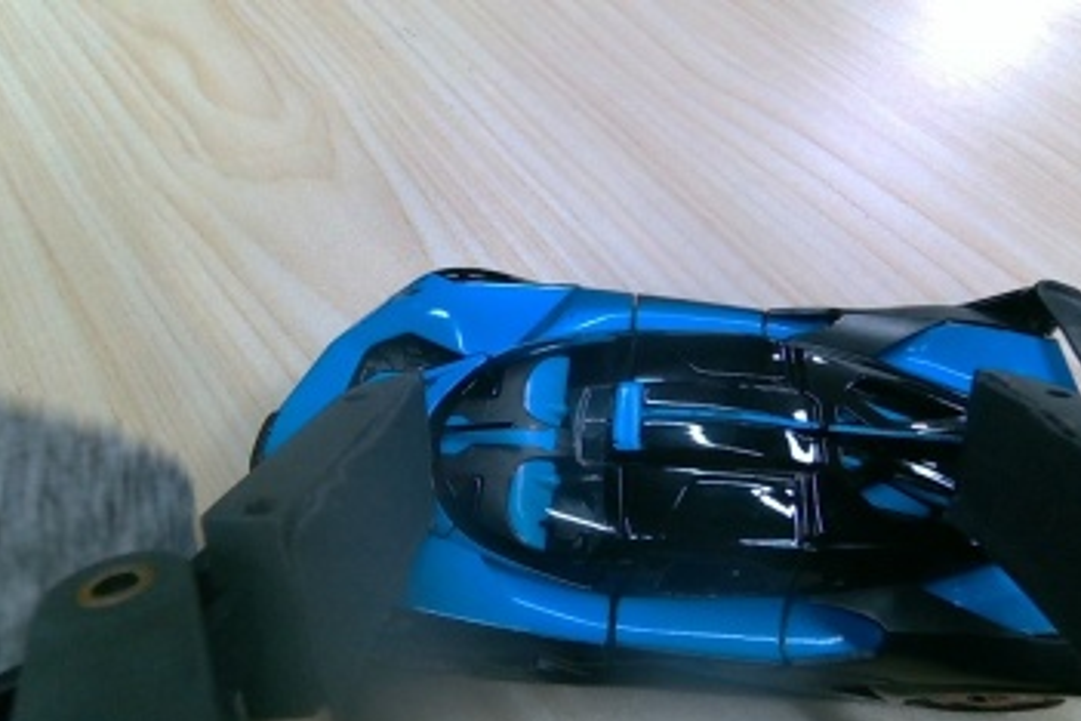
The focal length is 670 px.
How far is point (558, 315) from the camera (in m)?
0.120
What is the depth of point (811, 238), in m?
0.168
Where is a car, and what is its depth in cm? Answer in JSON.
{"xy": [694, 454], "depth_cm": 9.7}
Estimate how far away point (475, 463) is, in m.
0.104
